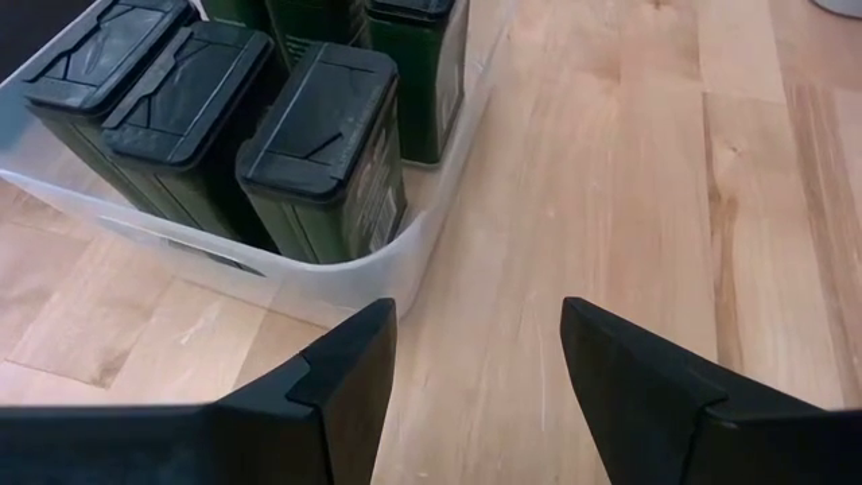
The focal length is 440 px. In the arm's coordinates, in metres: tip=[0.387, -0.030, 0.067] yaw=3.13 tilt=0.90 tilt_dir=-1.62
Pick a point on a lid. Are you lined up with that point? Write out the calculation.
Lid: at (298, 160)
Spot straight below the gripper: (452, 391)
Offset right in the image ~ -0.046 m
Offset up in the image ~ 0.038 m
Image right, in the arm's axes = (cos(yaw), sin(yaw)) = (cos(3.13), sin(3.13)) = (-1.000, 0.012)
Image up, in the arm's axes = (-sin(yaw), cos(yaw)) = (-0.012, -1.000)
Move = offset right * image right + offset up * image up = -0.046 * (-1.000, 0.012) + 0.038 * (-0.012, -1.000) = (0.046, -0.039) m
New position = tip + move = (0.387, -0.030) + (0.046, -0.039) = (0.433, -0.069) m
Distance to move = sqrt(0.046**2 + (-0.039)**2) = 0.060 m
Lined up (within 0.02 m)? 0.060 >= 0.02, so no
